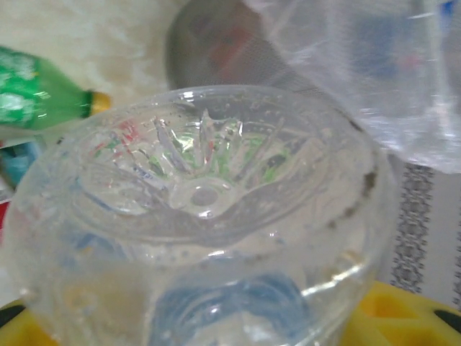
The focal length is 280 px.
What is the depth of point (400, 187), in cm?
79.6
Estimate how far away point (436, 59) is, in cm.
14.5
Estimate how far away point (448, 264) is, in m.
0.67
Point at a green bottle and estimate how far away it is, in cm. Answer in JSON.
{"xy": [40, 99], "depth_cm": 22.1}
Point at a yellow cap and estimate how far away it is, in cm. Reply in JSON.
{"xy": [101, 100], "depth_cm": 26.8}
